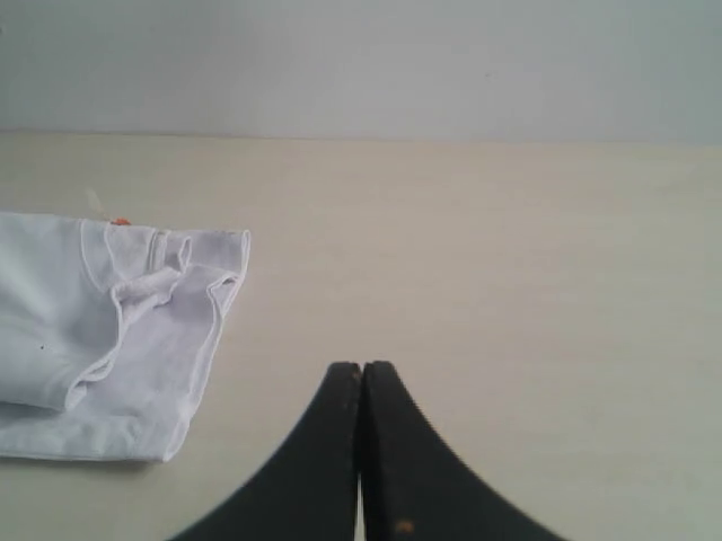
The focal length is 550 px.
camera to the surface at (574, 92) distance pls
(Unit: inches) Answer: 24.1 inches
When you look at this photo, can you tell me which of the two, the surface at (573, 133) or the surface at (487, 375), is positioned farther away from the camera that took it? Answer: The surface at (573, 133)
What is the distance between the surface at (564, 325) and the surface at (562, 107), measured point to point, in inches? Answer: 12.5 inches
Work out how far the surface at (516, 224) is from the camera's viewpoint. (Unit: inches) Answer: 20.0 inches
What depth does the camera see the surface at (562, 107) at, in inches? Answer: 24.5 inches
Find how much deeper the surface at (339, 86) is than the surface at (564, 325) in this image. (Unit: inches) Answer: 9.2 inches
